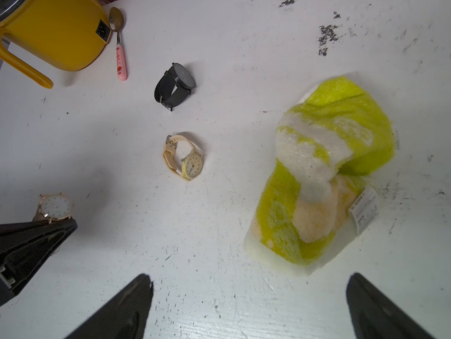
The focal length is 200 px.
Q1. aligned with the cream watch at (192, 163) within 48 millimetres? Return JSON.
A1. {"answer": false}

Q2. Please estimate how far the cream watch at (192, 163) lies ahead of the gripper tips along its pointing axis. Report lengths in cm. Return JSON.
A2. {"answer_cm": 17.9}

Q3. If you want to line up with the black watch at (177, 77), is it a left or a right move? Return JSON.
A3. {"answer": "left"}

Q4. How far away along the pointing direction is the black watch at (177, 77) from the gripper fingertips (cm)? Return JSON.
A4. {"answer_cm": 25.0}

